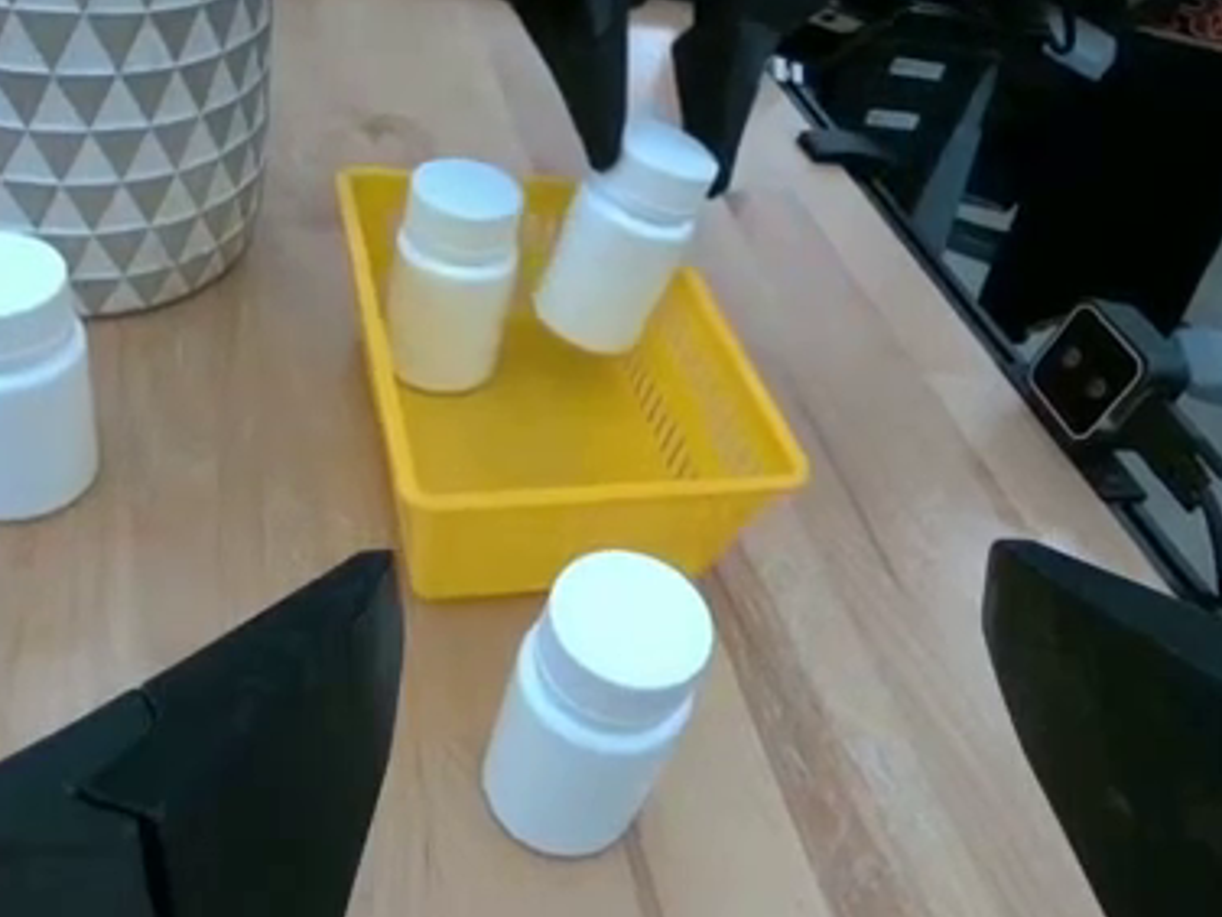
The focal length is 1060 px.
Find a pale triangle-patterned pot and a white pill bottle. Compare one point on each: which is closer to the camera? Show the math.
Pale triangle-patterned pot: at (30, 76), depth ≈ 29.2 cm
White pill bottle: at (625, 239), depth ≈ 32.7 cm
Compare the depths: 29.2 < 32.7
Closer to the camera: pale triangle-patterned pot
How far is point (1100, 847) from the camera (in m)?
0.087
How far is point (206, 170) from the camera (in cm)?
34.4
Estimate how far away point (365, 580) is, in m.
0.096
